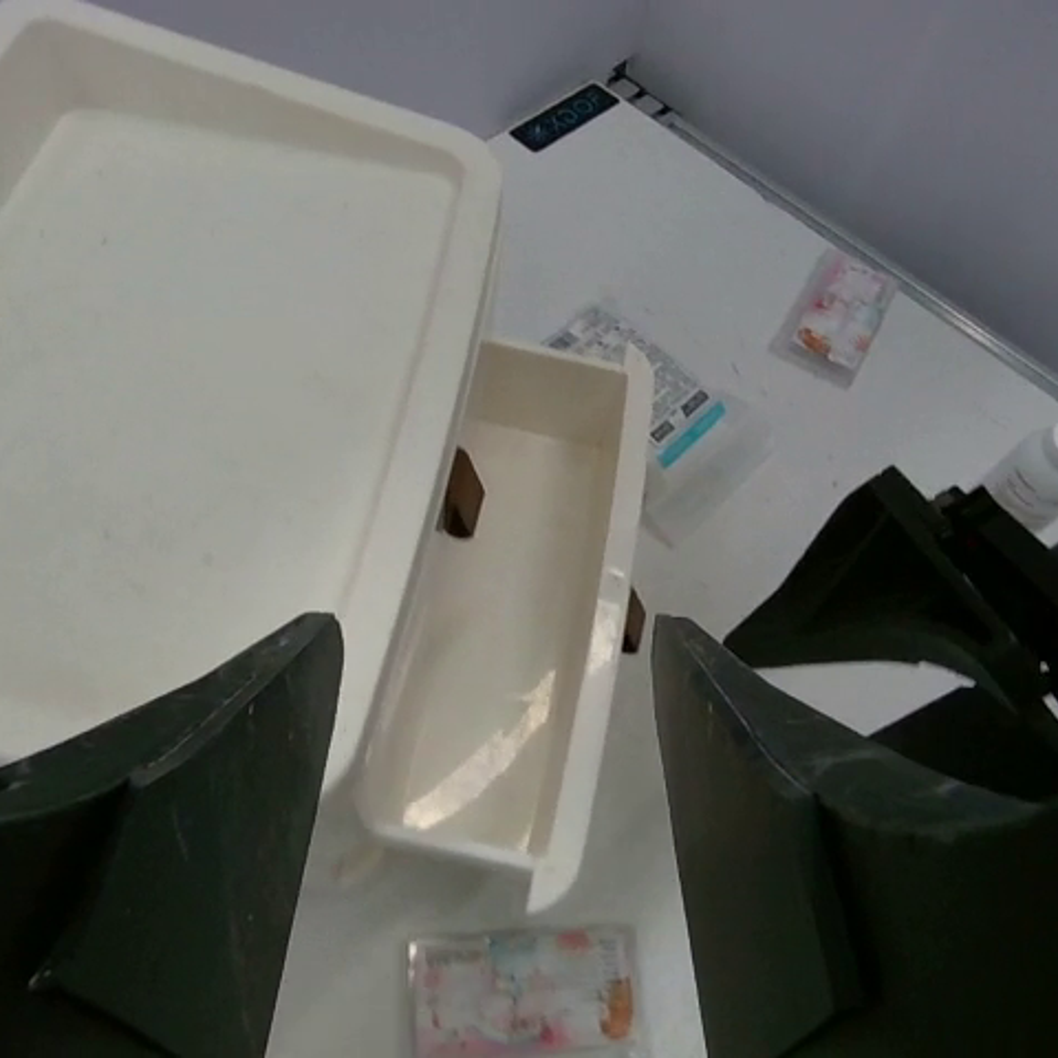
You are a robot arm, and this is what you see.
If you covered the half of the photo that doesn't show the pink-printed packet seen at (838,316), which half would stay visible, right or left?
right
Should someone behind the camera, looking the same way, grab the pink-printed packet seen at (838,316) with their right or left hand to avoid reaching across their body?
right
